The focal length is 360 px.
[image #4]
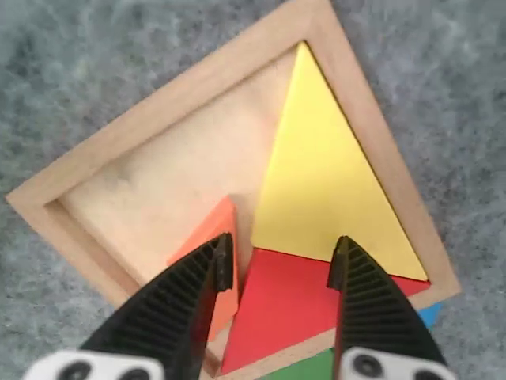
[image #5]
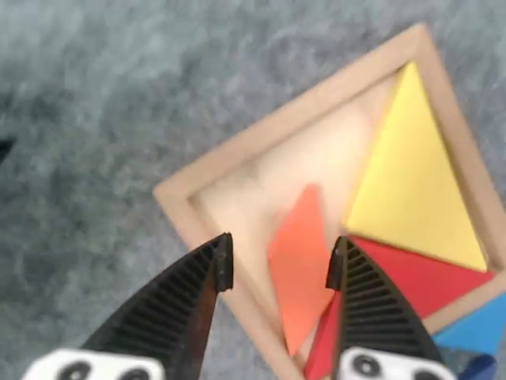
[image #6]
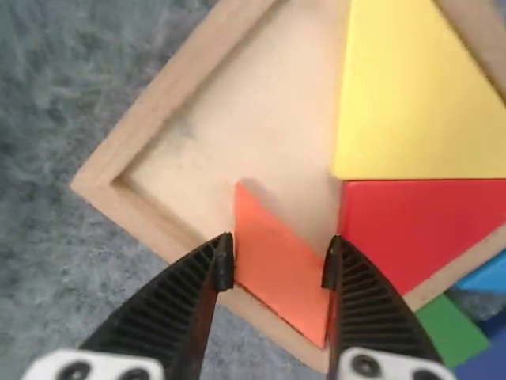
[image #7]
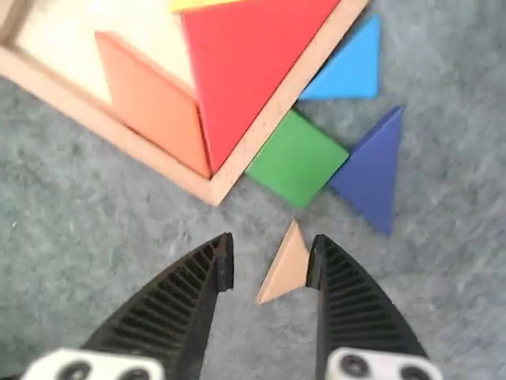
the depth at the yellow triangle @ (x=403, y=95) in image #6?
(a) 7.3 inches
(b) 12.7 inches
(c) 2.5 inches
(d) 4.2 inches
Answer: (d)
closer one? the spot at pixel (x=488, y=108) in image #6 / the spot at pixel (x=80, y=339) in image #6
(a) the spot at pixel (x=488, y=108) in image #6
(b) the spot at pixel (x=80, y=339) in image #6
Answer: (a)
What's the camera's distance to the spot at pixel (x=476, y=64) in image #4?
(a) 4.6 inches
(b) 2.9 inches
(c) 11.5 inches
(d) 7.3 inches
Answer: (a)
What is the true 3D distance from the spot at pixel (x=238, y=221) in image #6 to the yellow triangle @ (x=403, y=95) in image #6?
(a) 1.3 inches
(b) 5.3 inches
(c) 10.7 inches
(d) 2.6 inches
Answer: (d)
